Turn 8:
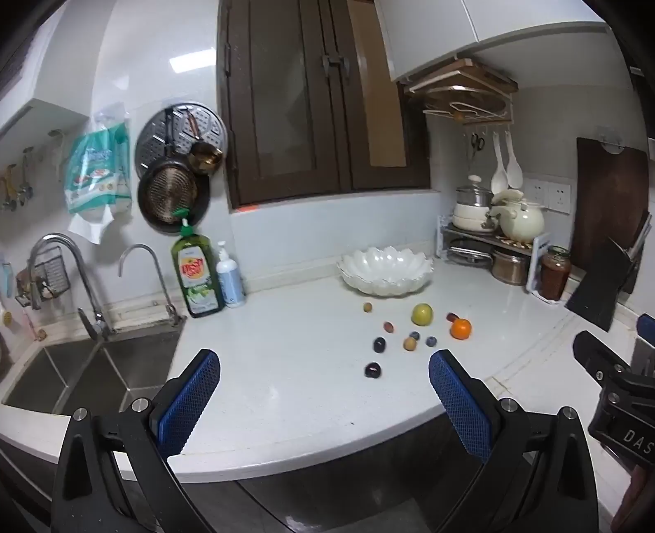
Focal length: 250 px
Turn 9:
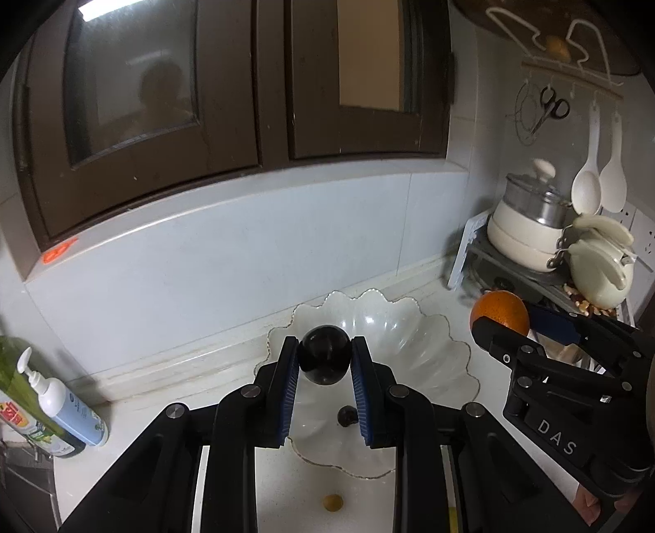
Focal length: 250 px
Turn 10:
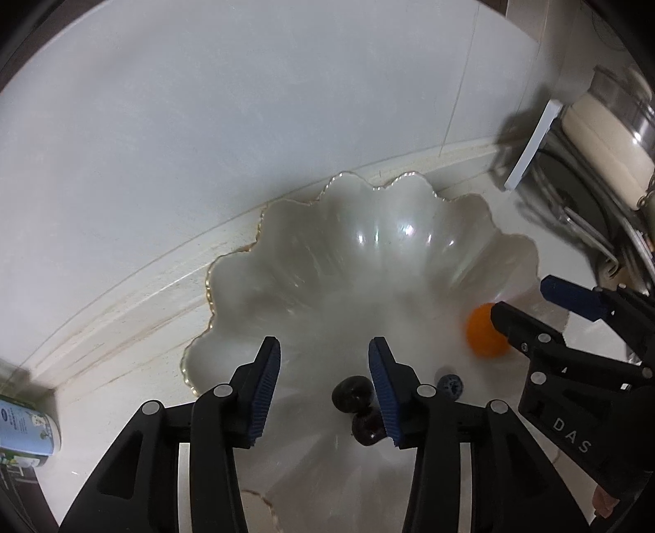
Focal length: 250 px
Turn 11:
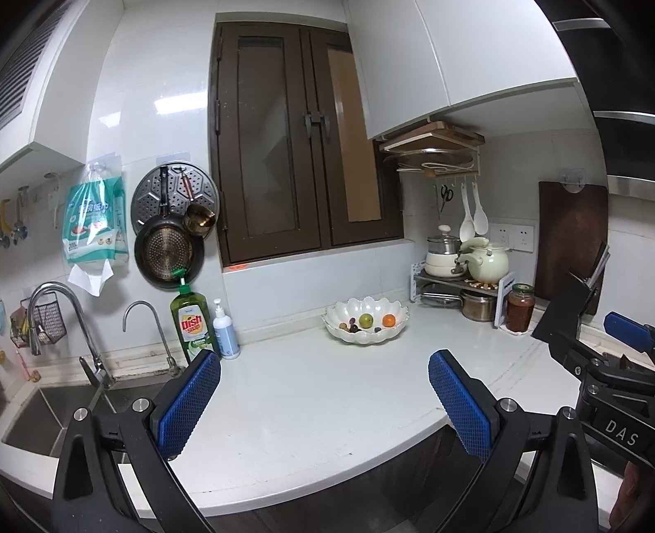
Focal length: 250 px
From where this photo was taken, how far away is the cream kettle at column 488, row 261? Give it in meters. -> Around 0.711 m.
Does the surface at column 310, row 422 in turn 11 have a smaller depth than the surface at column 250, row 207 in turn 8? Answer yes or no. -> Yes.
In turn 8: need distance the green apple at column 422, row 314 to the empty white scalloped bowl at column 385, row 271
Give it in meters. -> Around 0.303 m.
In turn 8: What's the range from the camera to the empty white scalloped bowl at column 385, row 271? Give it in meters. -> Around 0.796 m.
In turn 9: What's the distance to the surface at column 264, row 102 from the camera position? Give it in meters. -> Around 0.271 m.
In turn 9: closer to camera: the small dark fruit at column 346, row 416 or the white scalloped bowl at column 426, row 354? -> The small dark fruit.
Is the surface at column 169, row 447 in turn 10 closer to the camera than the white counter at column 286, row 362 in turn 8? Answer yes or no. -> Yes.
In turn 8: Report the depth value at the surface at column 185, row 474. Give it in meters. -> Around 0.213 m.
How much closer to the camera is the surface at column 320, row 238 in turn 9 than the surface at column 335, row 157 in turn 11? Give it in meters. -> 0.559 m.
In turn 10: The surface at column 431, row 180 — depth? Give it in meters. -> Around 0.265 m.
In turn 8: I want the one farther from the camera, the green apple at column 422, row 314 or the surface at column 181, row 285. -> The surface at column 181, row 285.
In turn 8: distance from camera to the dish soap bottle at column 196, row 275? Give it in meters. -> Around 0.596 m.
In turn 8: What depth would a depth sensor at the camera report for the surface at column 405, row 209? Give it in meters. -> Around 0.855 m.
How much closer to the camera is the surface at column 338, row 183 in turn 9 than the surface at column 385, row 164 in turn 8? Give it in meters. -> 0.549 m.
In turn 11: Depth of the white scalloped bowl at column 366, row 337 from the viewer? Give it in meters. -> Around 0.682 m.
